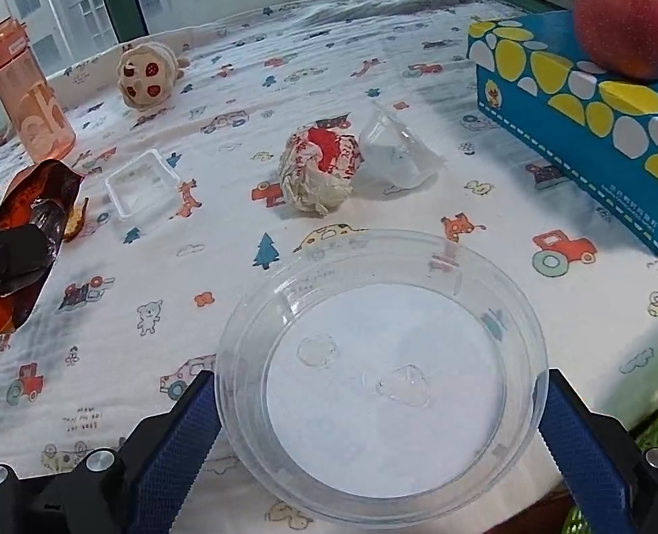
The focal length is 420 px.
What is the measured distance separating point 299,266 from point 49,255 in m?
0.106

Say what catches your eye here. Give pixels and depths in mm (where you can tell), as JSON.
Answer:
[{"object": "clear plastic cup", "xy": [397, 154]}, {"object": "round clear plastic lid", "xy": [385, 376]}, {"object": "crumpled paper ball", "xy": [320, 167], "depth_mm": 266}, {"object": "blue tissue box", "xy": [620, 118], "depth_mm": 181}, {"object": "red apple", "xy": [633, 19], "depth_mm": 154}]

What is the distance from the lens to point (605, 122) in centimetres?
19.4

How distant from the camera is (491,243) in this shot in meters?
0.239

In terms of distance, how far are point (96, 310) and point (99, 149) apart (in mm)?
279

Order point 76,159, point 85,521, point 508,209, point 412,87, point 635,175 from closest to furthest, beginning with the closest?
1. point 85,521
2. point 635,175
3. point 508,209
4. point 412,87
5. point 76,159

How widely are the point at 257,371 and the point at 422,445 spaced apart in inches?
2.13

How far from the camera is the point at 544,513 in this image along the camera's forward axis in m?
0.327

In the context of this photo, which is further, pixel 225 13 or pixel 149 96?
pixel 225 13

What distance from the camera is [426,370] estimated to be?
0.391 ft

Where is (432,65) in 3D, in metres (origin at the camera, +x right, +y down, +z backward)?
(0.111, -0.225, -0.417)

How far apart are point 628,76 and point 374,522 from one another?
26.7 cm

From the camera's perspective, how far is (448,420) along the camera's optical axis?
4.27 inches

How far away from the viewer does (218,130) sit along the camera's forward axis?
1.320ft

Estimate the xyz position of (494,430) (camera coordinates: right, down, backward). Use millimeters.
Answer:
(45, 46, -104)

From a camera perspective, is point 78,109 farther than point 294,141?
Yes

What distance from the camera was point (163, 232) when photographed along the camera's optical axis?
0.312m

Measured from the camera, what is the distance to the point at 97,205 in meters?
0.364
